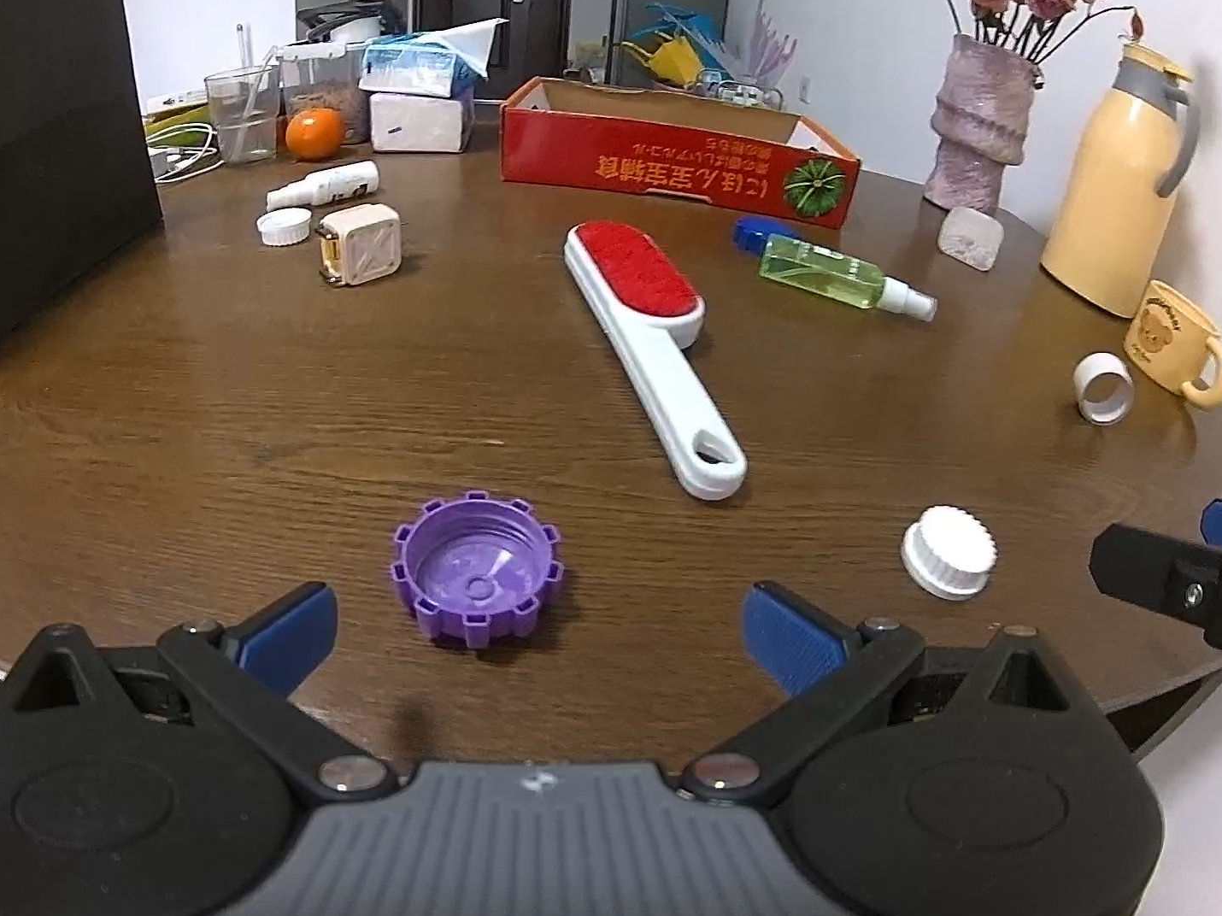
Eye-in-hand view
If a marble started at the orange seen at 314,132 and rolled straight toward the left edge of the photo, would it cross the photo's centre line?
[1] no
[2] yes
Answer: [1]
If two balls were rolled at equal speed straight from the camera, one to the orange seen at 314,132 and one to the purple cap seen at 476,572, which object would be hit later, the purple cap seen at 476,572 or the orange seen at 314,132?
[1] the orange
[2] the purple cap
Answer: [1]
